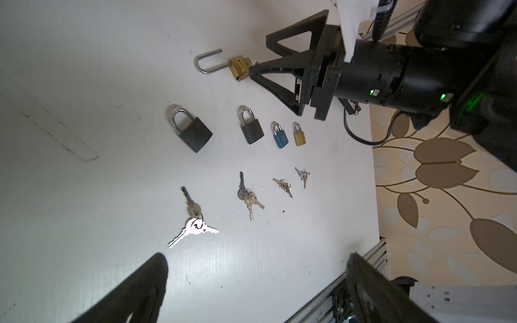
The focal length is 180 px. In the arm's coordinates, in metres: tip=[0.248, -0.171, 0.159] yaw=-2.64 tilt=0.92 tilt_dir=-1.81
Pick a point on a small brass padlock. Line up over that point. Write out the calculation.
Small brass padlock: at (299, 133)
Where the gripper would land: (168, 226)
Error right in the image ≈ 0.229 m
Error up in the image ≈ 0.143 m
Image right, in the arm's axes = (cos(yaw), sin(yaw)) = (cos(-2.64), sin(-2.64)) = (-0.877, -0.481)
Image up, in the arm's axes = (-sin(yaw), cos(yaw)) = (0.481, -0.877)
Move = error right × image right + error up × image up = 0.229 × (-0.877, -0.481) + 0.143 × (0.481, -0.877) = (-0.132, -0.236) m
Goal = tip + move = (0.248, -0.171) + (-0.132, -0.236) = (0.116, -0.407) m
Distance to move = √((-0.132)² + (-0.236)²) = 0.270 m
Lined up already (within 0.02 m)? 0.270 ≥ 0.02, so no
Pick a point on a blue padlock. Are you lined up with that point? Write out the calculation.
Blue padlock: at (280, 138)
Where the gripper would land: (168, 226)
Error right in the image ≈ 0.175 m
Error up in the image ≈ 0.124 m
Image right, in the arm's axes = (cos(yaw), sin(yaw)) = (cos(-2.64), sin(-2.64)) = (-0.877, -0.481)
Image up, in the arm's axes = (-sin(yaw), cos(yaw)) = (0.481, -0.877)
Move = error right × image right + error up × image up = 0.175 × (-0.877, -0.481) + 0.124 × (0.481, -0.877) = (-0.094, -0.193) m
Goal = tip + move = (0.248, -0.171) + (-0.094, -0.193) = (0.154, -0.364) m
Distance to move = √((-0.094)² + (-0.193)²) = 0.215 m
Lined up (within 0.02 m)? 0.215 ≥ 0.02, so no
